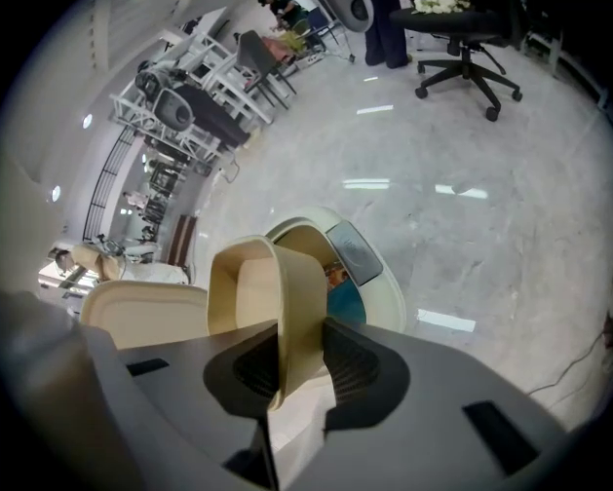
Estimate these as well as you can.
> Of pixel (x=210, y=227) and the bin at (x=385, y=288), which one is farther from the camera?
Pixel (x=210, y=227)
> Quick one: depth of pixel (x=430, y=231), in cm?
38.3 cm
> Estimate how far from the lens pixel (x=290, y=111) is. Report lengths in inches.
41.1 in
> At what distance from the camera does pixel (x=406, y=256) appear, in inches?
16.2 in
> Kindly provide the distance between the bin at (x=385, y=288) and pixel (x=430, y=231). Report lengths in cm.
43.2 cm
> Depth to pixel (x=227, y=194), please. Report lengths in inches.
50.4 in
